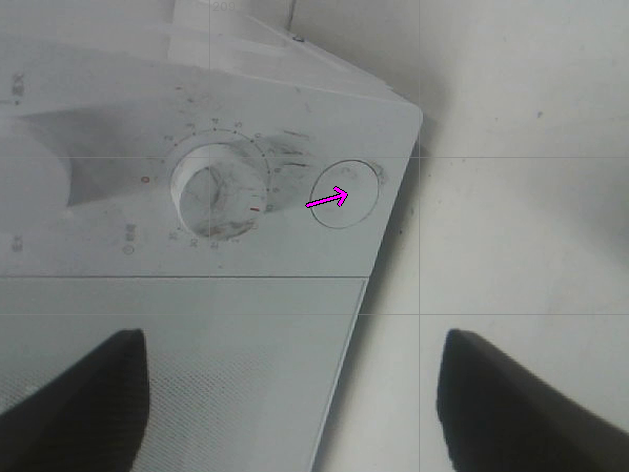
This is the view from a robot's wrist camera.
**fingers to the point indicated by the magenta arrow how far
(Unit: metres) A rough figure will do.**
0.14 metres

